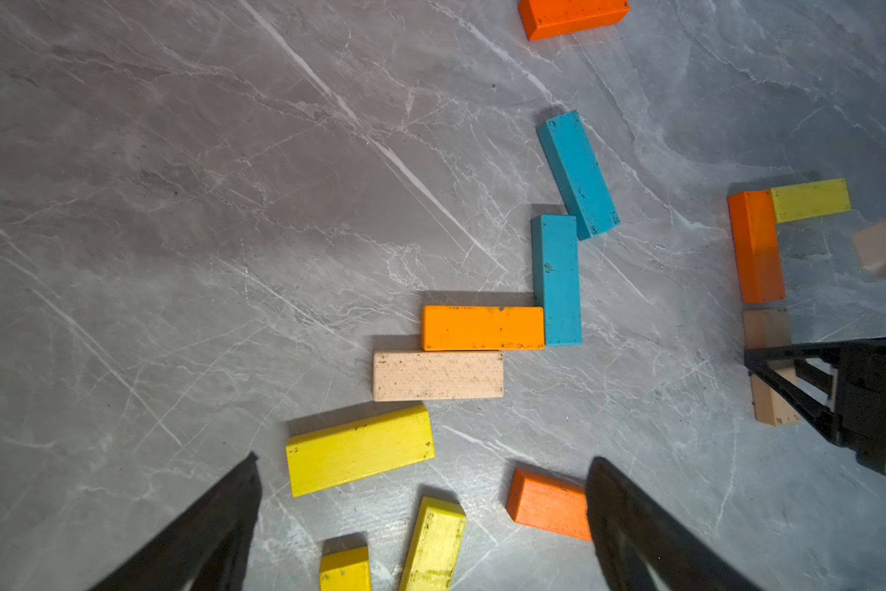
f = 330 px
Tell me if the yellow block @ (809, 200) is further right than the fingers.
yep

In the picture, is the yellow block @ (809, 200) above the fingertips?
yep

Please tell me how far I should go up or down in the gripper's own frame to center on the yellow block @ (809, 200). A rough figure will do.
2 cm up

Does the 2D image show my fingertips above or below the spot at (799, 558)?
above

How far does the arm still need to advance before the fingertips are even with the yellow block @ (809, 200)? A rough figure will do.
23 cm

